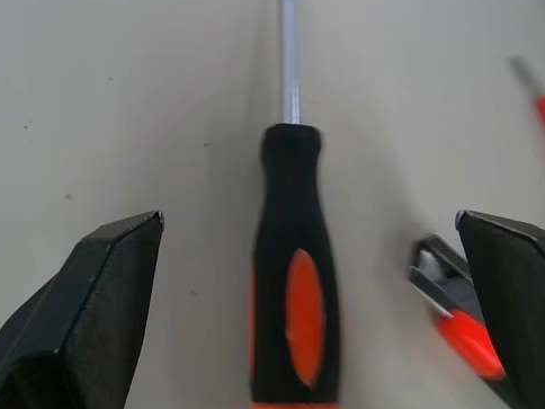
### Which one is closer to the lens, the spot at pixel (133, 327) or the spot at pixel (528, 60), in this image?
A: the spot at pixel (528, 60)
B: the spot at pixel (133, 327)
B

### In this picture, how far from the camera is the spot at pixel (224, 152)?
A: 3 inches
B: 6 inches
B

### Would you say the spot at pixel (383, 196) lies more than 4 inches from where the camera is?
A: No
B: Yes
B

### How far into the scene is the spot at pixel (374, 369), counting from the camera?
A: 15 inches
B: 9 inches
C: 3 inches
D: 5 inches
D

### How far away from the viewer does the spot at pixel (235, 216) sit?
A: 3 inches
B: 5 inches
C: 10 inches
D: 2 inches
B

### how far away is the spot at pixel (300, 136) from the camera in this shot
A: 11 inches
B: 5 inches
B

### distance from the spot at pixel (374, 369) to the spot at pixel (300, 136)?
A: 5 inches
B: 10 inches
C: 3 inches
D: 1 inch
C

